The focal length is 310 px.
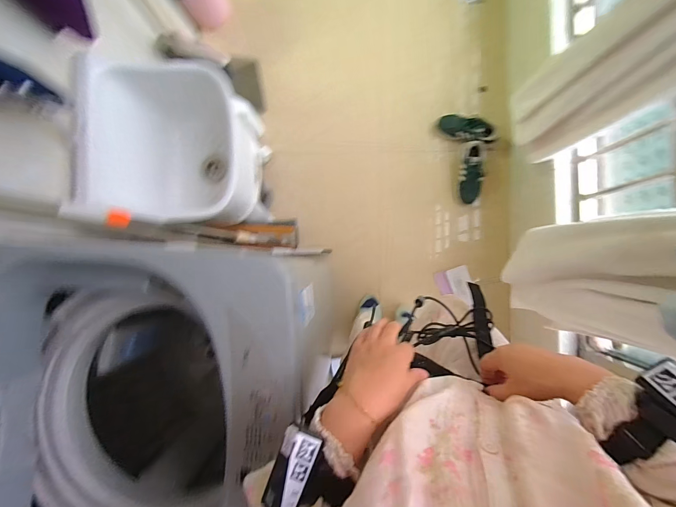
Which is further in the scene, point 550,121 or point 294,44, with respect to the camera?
point 294,44

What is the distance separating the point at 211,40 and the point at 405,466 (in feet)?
5.423

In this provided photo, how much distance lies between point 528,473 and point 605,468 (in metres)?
0.050

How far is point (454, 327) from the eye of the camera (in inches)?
23.44

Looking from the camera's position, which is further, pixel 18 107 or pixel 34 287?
pixel 18 107

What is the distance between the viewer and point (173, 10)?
3.639 ft

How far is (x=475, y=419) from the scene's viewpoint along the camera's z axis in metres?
0.325

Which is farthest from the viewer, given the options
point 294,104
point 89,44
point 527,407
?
point 294,104

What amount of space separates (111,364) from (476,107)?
2150 millimetres

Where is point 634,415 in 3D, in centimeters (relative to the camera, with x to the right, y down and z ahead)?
(26.0, 14.2, 27.4)

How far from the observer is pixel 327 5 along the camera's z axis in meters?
1.438

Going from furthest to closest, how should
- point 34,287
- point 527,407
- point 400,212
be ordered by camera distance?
1. point 400,212
2. point 34,287
3. point 527,407

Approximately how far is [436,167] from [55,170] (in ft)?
3.821

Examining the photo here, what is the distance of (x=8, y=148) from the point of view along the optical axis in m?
0.622

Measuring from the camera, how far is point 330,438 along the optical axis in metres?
0.298

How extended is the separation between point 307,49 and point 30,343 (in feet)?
4.998

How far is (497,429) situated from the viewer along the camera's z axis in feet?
1.017

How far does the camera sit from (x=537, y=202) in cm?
110.1

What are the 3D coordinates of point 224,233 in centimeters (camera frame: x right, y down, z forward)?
(-44.8, -8.0, 121.6)

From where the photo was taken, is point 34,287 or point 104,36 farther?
point 104,36

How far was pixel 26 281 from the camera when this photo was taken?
0.471 metres

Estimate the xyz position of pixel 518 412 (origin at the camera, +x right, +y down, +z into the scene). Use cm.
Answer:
(17.8, 15.7, 30.7)

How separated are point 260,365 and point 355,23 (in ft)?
5.352
